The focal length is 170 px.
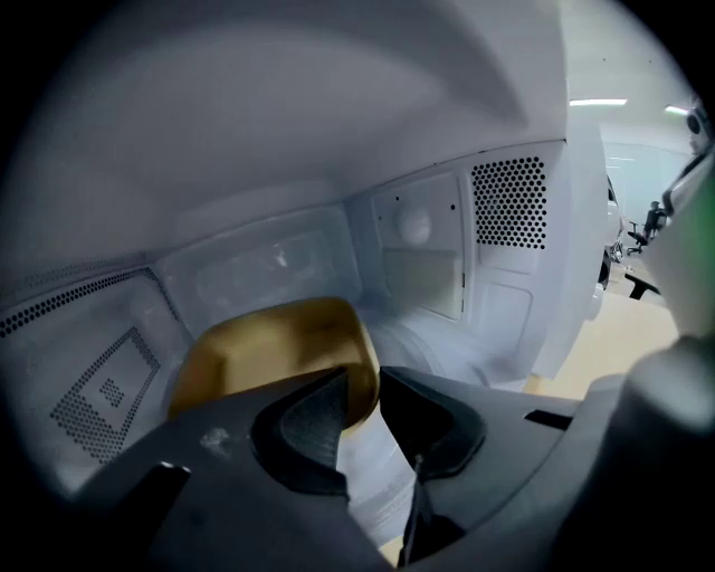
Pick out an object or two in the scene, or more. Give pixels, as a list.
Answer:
- amber container (274,348)

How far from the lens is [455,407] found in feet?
0.152
